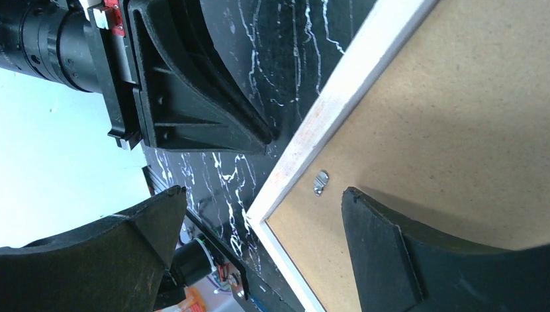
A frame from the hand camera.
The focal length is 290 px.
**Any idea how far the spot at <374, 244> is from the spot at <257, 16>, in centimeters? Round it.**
16

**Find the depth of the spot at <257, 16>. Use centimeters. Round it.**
19

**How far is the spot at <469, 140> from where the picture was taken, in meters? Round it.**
0.11

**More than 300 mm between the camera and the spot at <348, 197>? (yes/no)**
No.

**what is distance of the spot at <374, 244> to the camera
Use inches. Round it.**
4

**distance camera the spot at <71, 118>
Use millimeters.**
545

